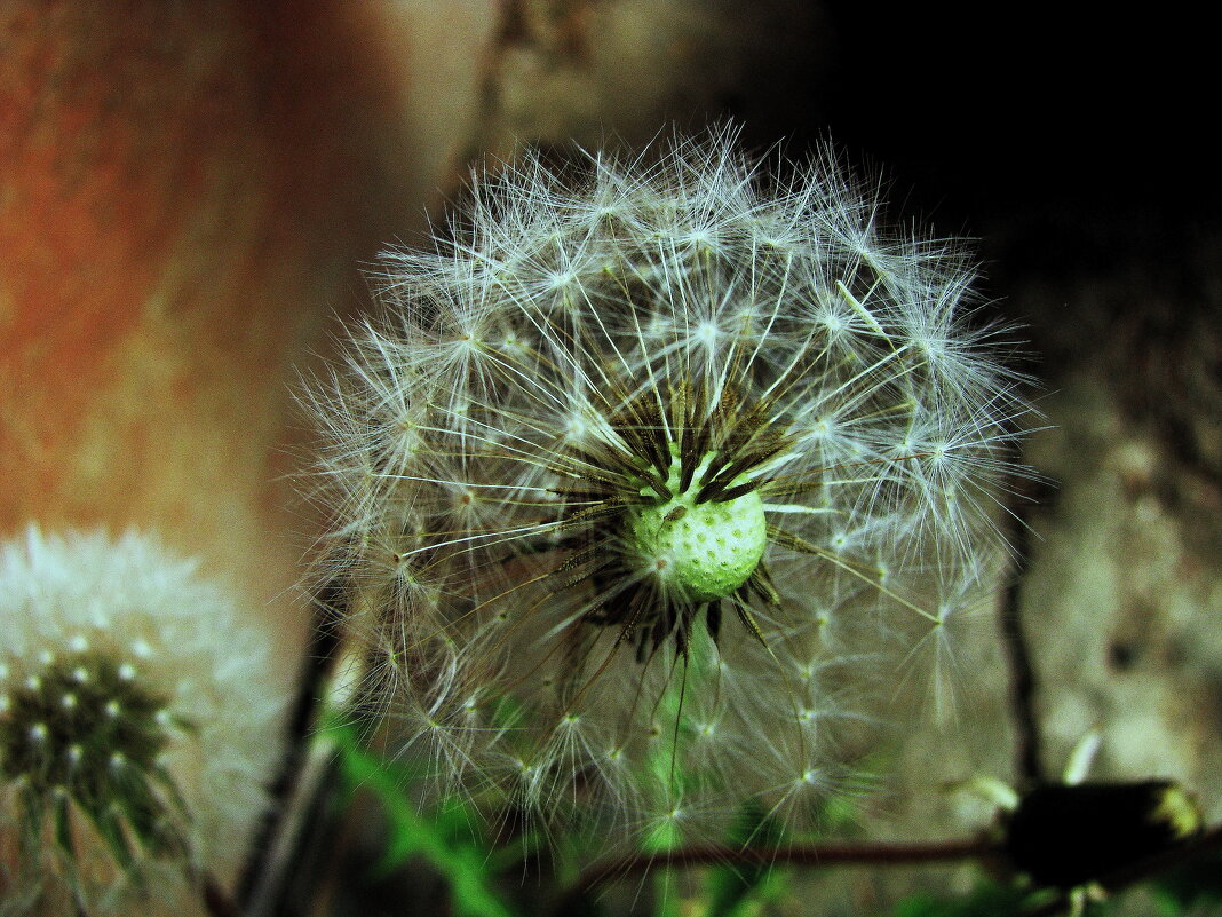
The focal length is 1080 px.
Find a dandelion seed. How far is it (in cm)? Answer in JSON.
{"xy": [660, 479], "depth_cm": 6.1}
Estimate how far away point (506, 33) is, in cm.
8.3
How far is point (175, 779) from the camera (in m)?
0.073
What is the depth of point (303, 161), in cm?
9.1
